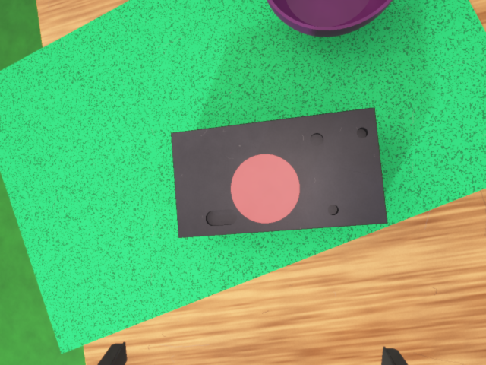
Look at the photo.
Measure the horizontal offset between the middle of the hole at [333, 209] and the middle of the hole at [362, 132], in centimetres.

roughly 4.8 cm

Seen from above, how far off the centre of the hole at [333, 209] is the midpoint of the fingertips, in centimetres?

roughly 5.6 cm

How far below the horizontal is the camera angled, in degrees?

roughly 80 degrees

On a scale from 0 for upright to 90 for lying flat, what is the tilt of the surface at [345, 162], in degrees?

roughly 90 degrees

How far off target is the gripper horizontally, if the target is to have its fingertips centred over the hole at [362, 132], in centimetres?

roughly 10.2 cm

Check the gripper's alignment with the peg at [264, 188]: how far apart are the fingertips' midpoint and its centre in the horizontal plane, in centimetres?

roughly 5.5 cm

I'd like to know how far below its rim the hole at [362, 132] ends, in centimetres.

roughly 0.5 cm

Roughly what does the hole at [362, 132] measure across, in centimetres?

roughly 0.6 cm

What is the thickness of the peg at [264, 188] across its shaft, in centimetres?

roughly 3.3 cm

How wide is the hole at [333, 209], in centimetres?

roughly 0.6 cm

